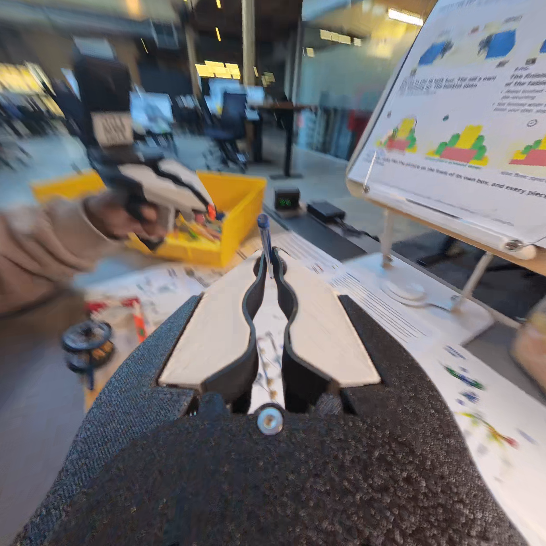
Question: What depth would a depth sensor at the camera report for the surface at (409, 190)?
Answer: About 31.8 cm

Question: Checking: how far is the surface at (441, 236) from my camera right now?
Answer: About 215.4 cm

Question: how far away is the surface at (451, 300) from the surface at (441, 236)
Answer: About 223.7 cm

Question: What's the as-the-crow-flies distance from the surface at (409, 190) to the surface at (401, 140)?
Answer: About 8.2 cm

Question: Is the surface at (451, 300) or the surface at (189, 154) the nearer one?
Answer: The surface at (451, 300)

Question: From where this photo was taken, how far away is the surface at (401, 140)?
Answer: About 33.5 cm

